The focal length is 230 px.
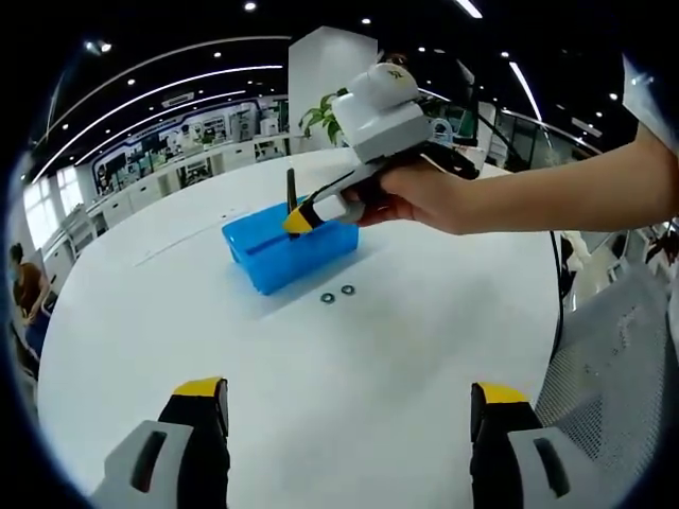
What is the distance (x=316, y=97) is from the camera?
2.307 m

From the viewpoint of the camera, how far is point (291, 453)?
12.2 centimetres

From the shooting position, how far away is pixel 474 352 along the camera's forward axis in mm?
190

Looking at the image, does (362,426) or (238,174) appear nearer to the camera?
(362,426)

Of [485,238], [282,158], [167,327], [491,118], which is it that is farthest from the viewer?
[491,118]

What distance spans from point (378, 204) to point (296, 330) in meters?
0.157

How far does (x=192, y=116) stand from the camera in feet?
9.271

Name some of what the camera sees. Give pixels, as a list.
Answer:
- white round table [158,318]

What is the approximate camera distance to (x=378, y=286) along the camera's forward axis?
0.860 ft

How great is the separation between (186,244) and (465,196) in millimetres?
451

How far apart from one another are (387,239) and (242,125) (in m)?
3.196

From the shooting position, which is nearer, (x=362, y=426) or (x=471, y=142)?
(x=362, y=426)

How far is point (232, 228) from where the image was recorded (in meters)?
0.276

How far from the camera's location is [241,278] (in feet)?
0.888

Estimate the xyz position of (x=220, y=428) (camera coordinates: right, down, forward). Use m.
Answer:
(-0.053, 0.062, 0.062)

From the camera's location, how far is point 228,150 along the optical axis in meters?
1.917

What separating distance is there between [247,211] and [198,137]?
4442 millimetres

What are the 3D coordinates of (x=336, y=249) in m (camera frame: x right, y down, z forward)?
(-0.020, -0.033, 0.294)
